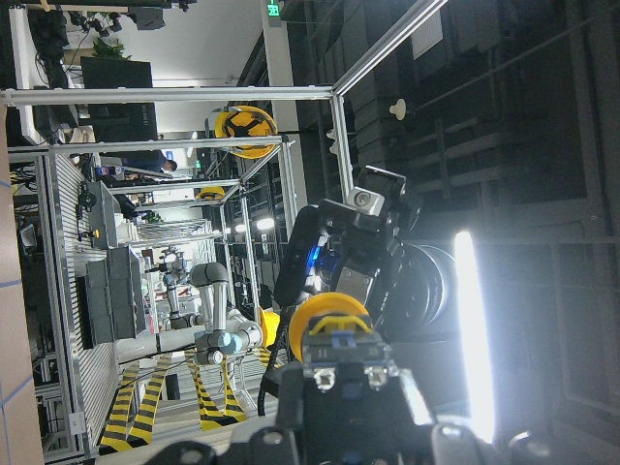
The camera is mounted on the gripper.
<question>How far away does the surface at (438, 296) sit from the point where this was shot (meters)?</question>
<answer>0.327 meters</answer>
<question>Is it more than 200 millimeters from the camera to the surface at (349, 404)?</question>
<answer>No</answer>
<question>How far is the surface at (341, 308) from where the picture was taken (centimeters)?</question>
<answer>20.2 centimeters</answer>
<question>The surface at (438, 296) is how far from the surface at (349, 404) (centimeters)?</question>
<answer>20.8 centimeters</answer>
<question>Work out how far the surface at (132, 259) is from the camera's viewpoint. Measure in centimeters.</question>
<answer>209.6 centimeters</answer>
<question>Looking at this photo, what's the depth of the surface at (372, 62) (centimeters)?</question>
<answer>106.7 centimeters</answer>
